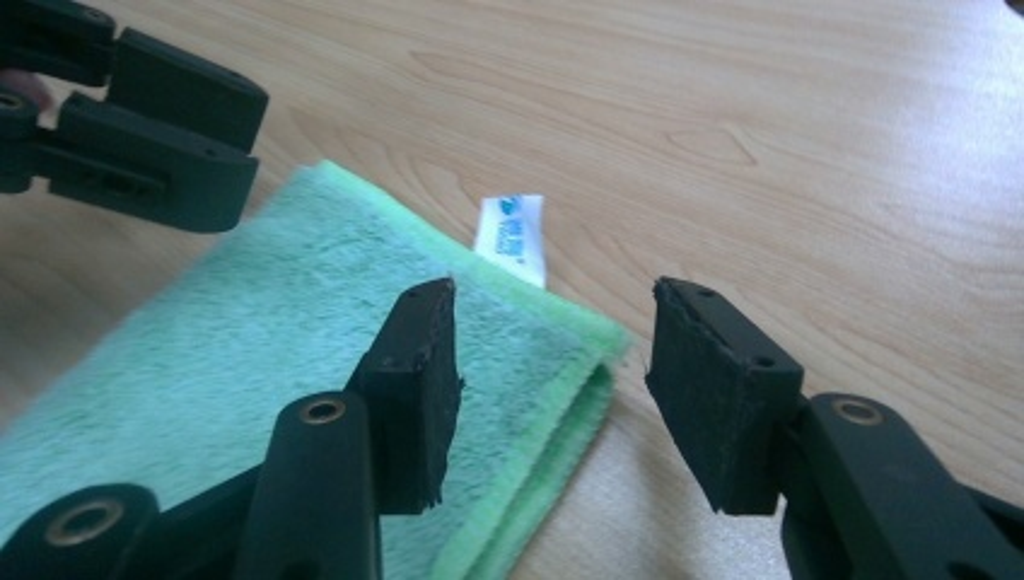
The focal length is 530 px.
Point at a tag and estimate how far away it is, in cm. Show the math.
Position in the image: (513, 238)
Edges: (474, 240), (542, 240)
Size in the image = 542 − 474 = 68 px
Real size ≈ 2.0 cm
Distance = focal length × real size / size in the image = 530 × 2.0 / 68 = 15.6 cm
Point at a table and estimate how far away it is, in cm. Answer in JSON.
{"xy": [846, 146], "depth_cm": 16.9}
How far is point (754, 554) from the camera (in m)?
0.108
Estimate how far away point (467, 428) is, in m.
0.115
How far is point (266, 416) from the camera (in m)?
0.128
